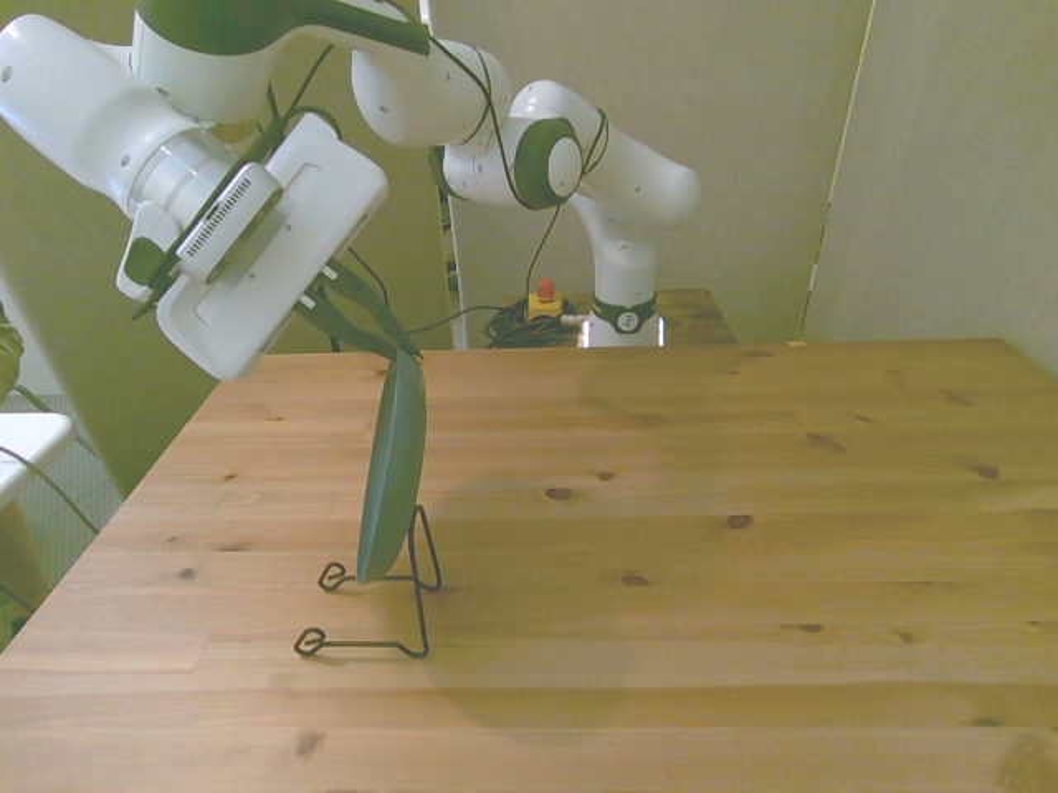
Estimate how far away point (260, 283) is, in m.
0.48
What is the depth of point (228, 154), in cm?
46.5
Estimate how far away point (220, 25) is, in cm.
44.4
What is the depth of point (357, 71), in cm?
63.5
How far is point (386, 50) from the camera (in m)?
0.59
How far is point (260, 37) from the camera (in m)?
0.47
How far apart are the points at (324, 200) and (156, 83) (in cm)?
15.4
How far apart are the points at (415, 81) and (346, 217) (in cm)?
24.1
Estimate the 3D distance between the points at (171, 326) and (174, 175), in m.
0.10
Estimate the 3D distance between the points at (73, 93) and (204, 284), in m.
0.14
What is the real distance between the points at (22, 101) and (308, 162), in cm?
18.1
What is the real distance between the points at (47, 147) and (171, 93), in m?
0.09
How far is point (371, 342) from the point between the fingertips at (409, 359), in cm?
3.3
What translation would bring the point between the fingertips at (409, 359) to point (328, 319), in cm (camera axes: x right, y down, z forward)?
-5.8, -2.9, -2.1
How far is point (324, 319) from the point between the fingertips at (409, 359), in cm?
7.0
